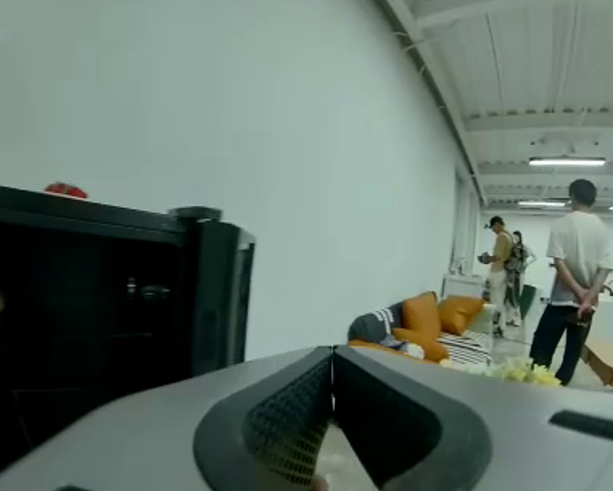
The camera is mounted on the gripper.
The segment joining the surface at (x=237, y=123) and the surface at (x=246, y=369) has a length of 74.6 centimeters.
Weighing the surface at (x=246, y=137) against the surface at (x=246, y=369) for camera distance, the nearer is the surface at (x=246, y=369).
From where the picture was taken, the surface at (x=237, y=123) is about 67.8 centimeters away.
